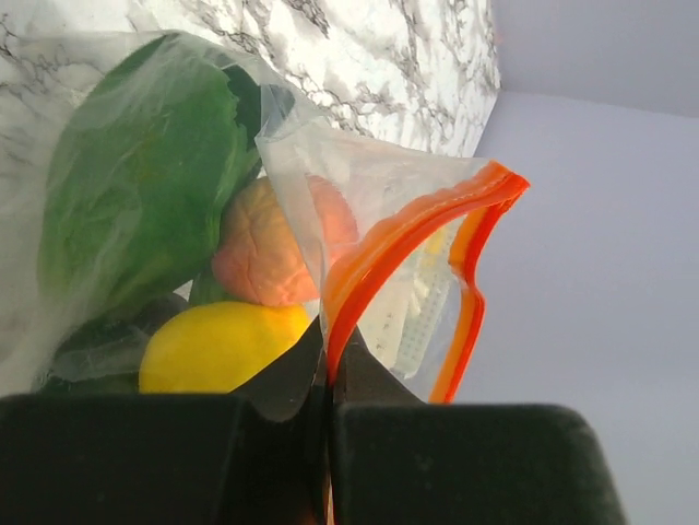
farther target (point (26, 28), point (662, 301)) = Point (662, 301)
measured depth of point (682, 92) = 0.73 m
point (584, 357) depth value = 0.77 m
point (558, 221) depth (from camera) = 0.84 m
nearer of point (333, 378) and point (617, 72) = Point (333, 378)
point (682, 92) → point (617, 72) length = 0.11 m
